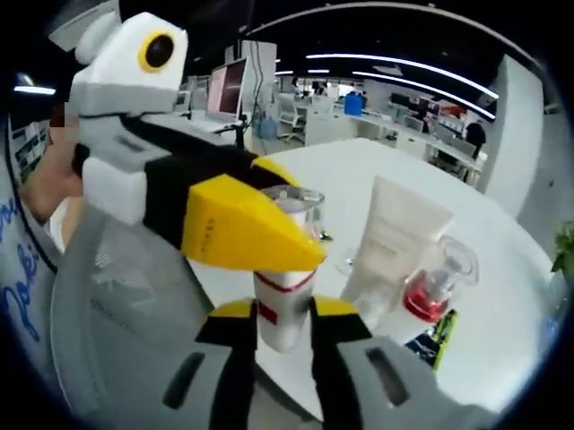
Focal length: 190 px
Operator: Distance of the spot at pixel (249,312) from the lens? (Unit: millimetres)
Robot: 88
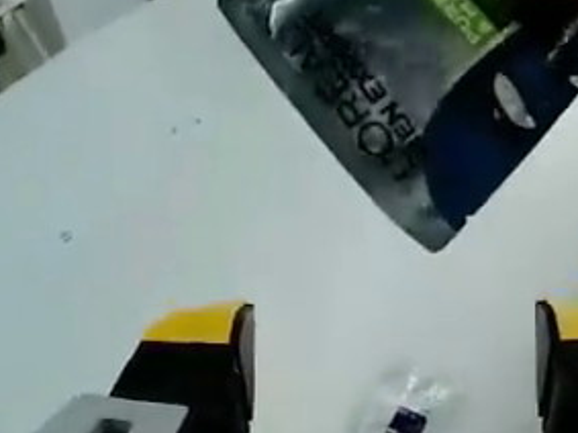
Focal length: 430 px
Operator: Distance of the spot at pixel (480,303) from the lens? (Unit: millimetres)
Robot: 309
